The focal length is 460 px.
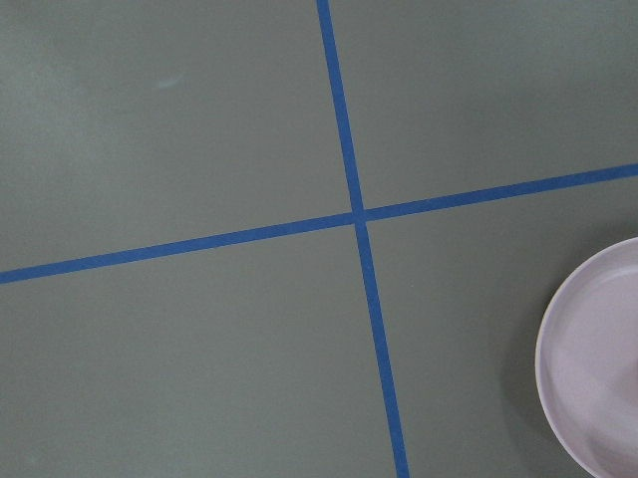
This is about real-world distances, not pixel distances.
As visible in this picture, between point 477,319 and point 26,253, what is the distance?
15.14 inches

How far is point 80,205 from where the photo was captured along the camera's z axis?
0.40 meters

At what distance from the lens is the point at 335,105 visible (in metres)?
0.39

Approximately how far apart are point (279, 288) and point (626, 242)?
0.27 metres

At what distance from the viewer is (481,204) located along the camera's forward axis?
1.262 feet

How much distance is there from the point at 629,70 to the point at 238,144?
1.098 feet

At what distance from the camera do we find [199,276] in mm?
389

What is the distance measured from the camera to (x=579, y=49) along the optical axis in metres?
0.39

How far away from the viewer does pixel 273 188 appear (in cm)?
39.1

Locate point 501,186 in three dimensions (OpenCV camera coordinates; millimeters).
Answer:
(152, -45, 385)

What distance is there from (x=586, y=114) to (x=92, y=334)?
454 millimetres

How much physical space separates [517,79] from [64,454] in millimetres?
495

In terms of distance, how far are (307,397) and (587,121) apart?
0.33 metres

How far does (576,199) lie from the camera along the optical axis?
1.254 ft

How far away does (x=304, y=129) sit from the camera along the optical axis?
1.287 ft

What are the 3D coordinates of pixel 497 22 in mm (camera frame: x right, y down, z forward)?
(152, -186, 392)

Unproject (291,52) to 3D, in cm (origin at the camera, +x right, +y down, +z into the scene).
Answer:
(-2.3, -16.2, 39.6)

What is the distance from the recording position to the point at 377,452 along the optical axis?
0.38 meters
